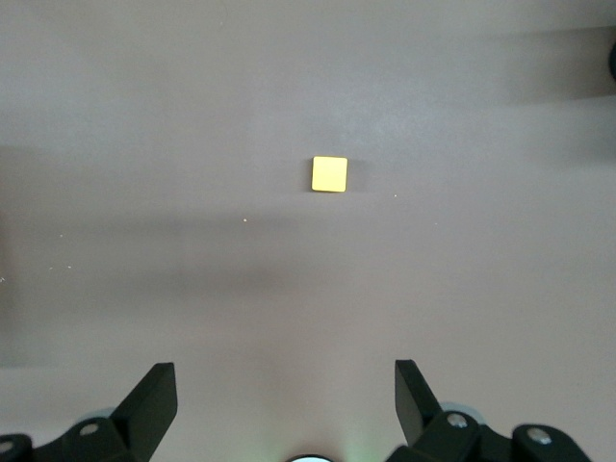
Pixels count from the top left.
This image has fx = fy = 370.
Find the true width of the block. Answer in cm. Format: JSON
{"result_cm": 5.3}
